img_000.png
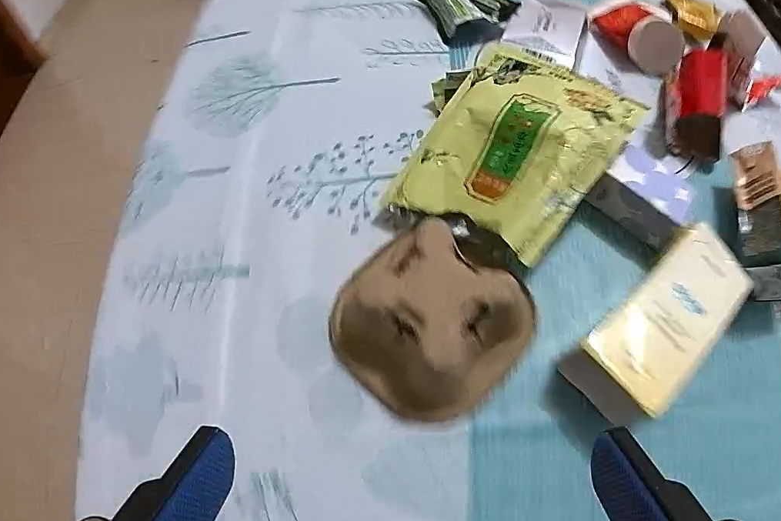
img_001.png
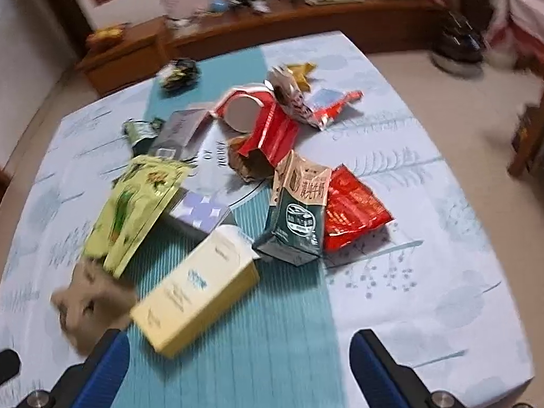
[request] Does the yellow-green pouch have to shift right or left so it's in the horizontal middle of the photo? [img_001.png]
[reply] Right.
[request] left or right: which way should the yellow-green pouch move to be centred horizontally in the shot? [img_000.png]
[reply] Left.
